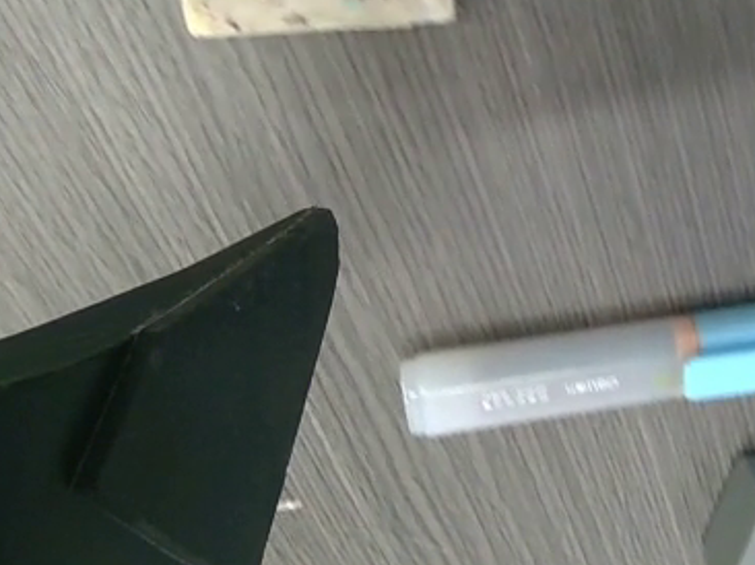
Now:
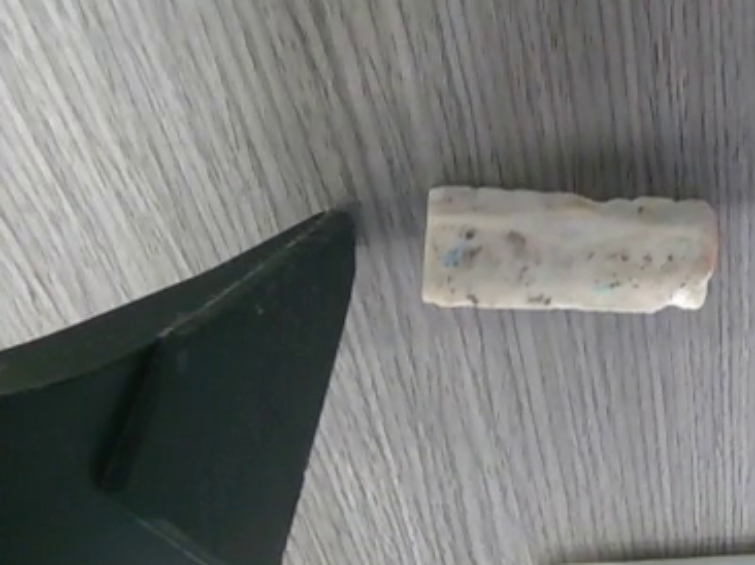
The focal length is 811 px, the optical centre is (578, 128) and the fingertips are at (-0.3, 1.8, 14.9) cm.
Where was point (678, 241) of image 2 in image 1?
out of view
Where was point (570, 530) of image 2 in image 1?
[424, 313]
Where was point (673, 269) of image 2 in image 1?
out of view
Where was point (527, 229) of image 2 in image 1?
out of view
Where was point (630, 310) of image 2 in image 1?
[386, 25]
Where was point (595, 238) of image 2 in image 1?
out of view
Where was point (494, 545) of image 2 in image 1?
[354, 338]
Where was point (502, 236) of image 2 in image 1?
out of view
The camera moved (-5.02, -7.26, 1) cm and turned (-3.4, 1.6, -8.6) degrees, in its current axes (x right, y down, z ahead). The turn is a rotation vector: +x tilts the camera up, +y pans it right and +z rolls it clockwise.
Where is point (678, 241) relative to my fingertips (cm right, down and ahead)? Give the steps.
Match in image 1: out of view, so can't triangulate
Estimated depth ≈ 14.8 cm
Right of the camera = (x - centre x) × depth / focal length = (678 - 578) × 14.8 / 811 = 1.8 cm
Down from the camera = (y - centre y) × depth / focal length = (241 - 128) × 14.8 / 811 = 2.1 cm
Offset = (right, down, depth) - fingertips = (1.8, 2.1, 14.8) - (-0.3, 1.8, 14.9) = (2.1, 0.3, -0.1) cm
Would closing now pinch that exact spot? maybe
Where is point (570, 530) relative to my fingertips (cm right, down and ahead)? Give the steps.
Match in image 1: (424, 313)
Lens distortion: small
With the camera's turn undone = (424, 313) rotated by (3.4, -1.6, 8.6) degrees = (380, 238)
Shift in y = 238 - 530 = -292 px
Pixels from centre = 238 - 128 = 110 px
Depth = (focal length × move down - pixels from centre × move ahead) / shift = (811 × (-7.26) - 110 × 1) / (-292) = (-5887.86 - 110) / (-292) = -5997.86 / (-292) = 20.5 cm
Right of the camera = (x - centre x) × depth / focal length = (570 - 578) × 20.5 / 811 = -0.2 cm
Down from the camera = (y - centre y) × depth / focal length = (530 - 128) × 20.5 / 811 = 10.2 cm
Offset = (right, down, depth) - fingertips = (-0.2, 10.2, 20.5) - (-0.3, 1.8, 14.9) = (0.1, 8.4, 5.6) cm
Would closing now pinch that exact spot? no
